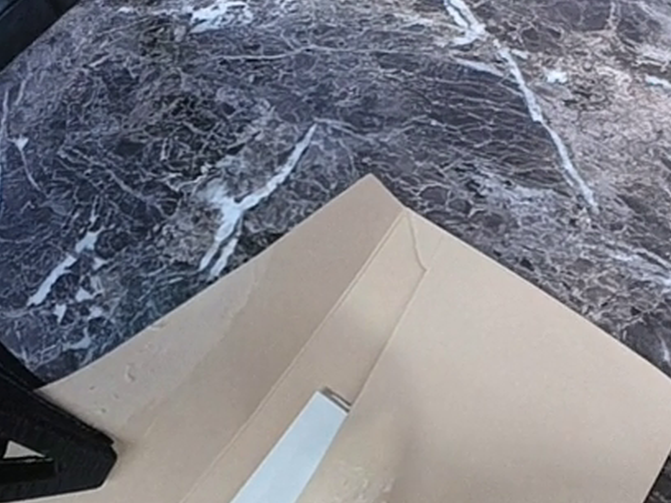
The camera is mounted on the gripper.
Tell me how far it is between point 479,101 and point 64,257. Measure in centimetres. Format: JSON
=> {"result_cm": 17.0}
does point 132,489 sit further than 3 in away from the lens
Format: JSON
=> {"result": true}
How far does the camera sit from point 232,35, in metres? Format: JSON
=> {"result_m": 0.243}
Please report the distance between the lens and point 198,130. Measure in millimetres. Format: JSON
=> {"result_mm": 218}
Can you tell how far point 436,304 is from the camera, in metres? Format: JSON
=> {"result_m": 0.169}
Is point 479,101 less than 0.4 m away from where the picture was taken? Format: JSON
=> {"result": true}
